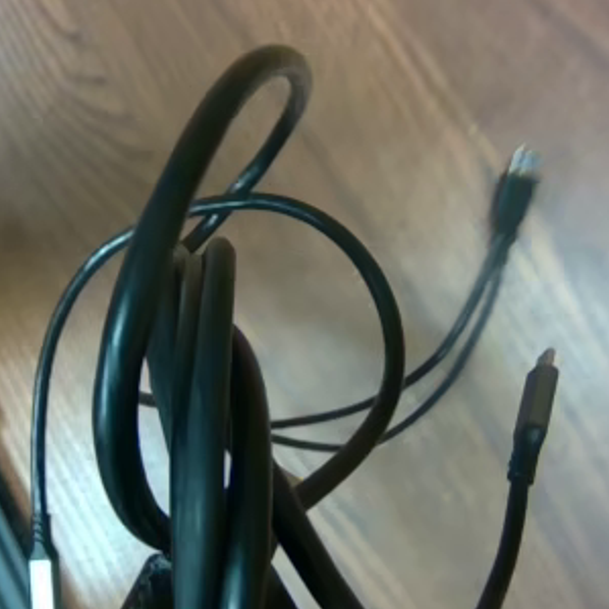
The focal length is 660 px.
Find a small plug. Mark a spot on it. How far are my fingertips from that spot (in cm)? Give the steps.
Where the fingertips would meet: pixel (231, 593), depth: about 9.5 cm
Small plug: pixel (516, 184), depth: about 34.4 cm
Forward = object depth - fingertip depth = 34.4 - 9.5 = 24.9 cm
Right of the fingertips: about 14.8 cm
Down from the fingertips: about -12.2 cm
Distance = sqrt(forward^2 + right^2 + down^2) = sqrt(24.9^2 + 14.8^2 + (-12.2)^2) = 31.4 cm
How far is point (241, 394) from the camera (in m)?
0.085
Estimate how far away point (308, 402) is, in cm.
38.3
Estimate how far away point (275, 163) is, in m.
0.391
